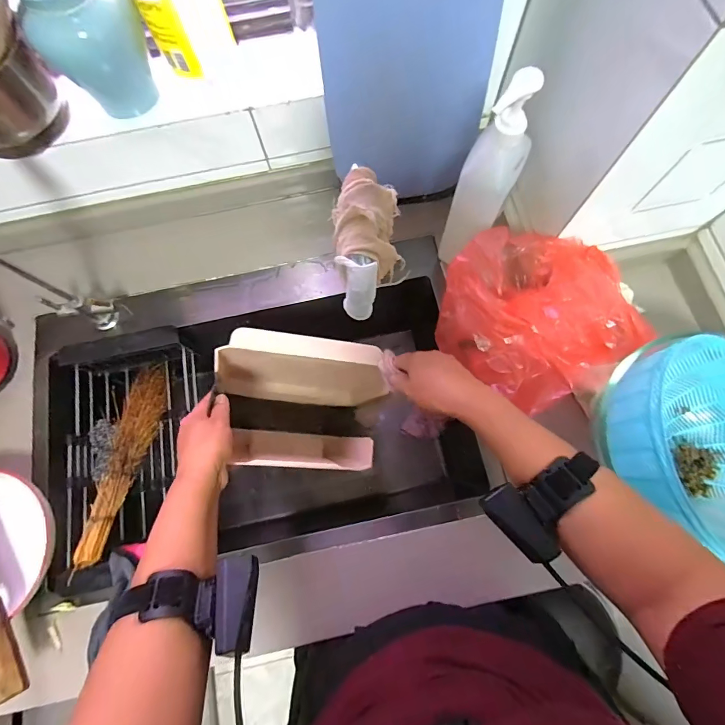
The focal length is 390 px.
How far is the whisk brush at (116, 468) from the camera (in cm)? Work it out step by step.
Edge pixels: (163, 365), (76, 571)
Actual size parallel to the image plane ≈ 34.8 cm
Apparent size = √((163 − 76)² + (571 − 365)²) = 224 px
Depth = focal length × actual size / apparent size = 390 × 34.8 / 224 = 60.6 cm
